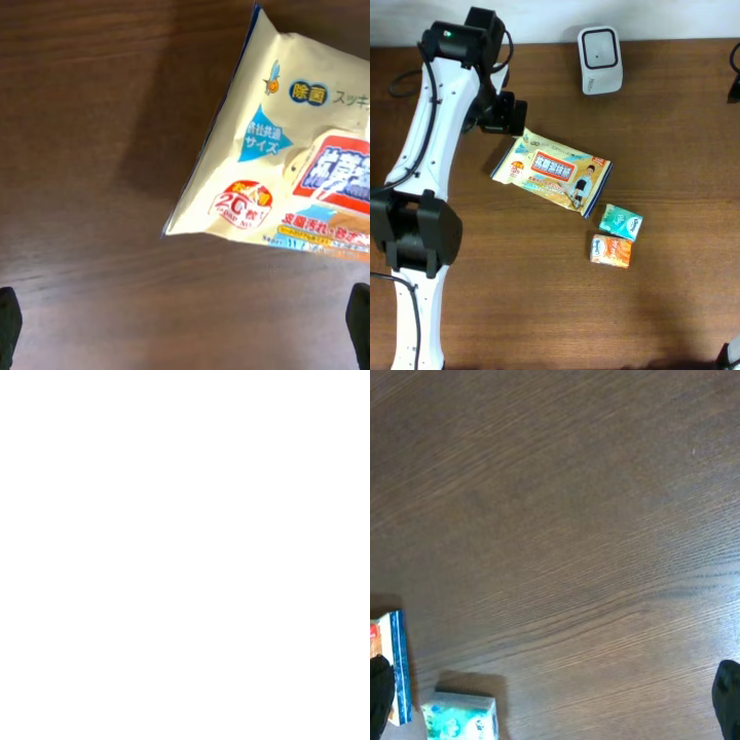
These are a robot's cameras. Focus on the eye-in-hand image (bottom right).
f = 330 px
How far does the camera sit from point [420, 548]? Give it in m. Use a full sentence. From where the picture was taken, point [420, 548] is about 0.327 m away.
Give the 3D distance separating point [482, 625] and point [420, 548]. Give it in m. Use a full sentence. The straight-line distance between point [482, 625] and point [420, 548] is 0.098 m.
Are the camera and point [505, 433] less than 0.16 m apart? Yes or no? No
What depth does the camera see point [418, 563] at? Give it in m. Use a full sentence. In camera coordinates, point [418, 563] has a depth of 0.332 m.
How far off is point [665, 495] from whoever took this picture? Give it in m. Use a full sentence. The distance from the camera to point [665, 495] is 0.279 m.
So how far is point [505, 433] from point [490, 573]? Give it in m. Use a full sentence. The distance of point [505, 433] from point [490, 573] is about 0.130 m.
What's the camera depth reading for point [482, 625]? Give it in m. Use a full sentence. Point [482, 625] lies at roughly 0.339 m from the camera.
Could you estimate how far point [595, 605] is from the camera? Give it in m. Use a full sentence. The image puts point [595, 605] at a depth of 0.314 m.
